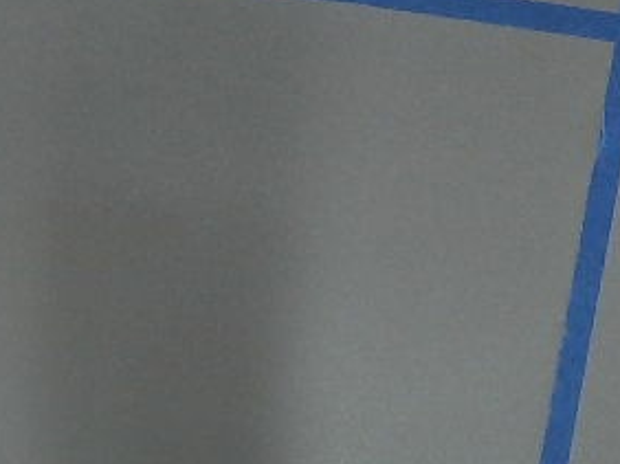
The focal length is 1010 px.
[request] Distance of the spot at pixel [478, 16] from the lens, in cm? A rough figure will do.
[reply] about 37 centimeters
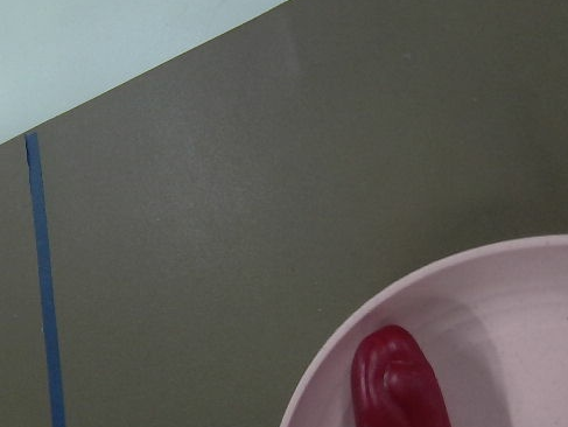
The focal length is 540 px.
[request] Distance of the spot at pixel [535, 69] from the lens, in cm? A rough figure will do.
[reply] about 19 centimeters
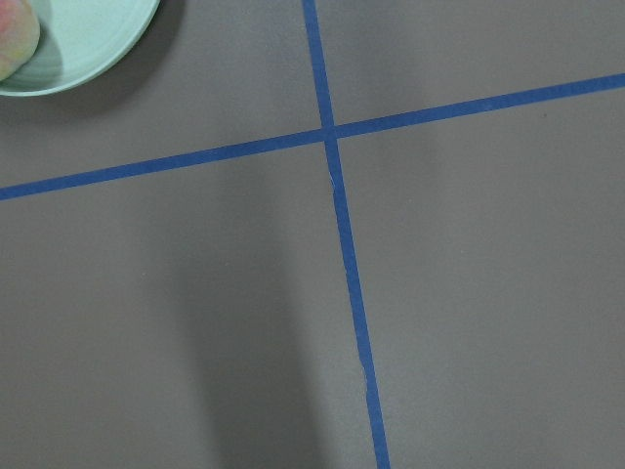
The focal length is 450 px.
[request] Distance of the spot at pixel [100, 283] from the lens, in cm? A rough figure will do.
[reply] about 37 centimeters
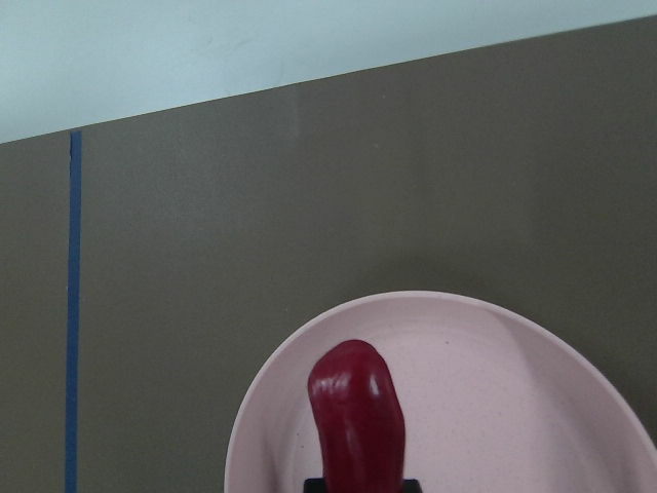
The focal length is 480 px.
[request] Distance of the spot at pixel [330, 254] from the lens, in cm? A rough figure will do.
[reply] about 27 centimeters
